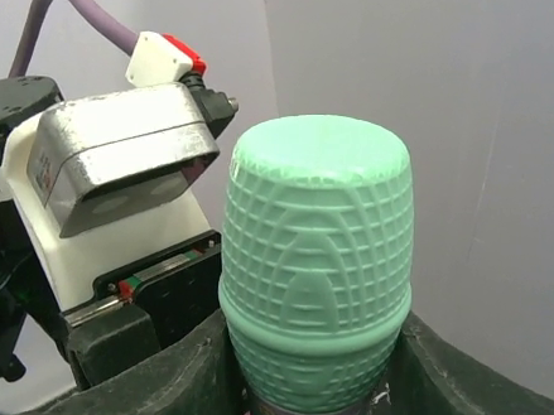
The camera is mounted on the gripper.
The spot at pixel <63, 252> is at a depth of 16 centimetres.
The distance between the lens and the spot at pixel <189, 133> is 14 centimetres.
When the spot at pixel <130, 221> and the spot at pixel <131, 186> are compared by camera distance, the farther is the spot at pixel <130, 221>.
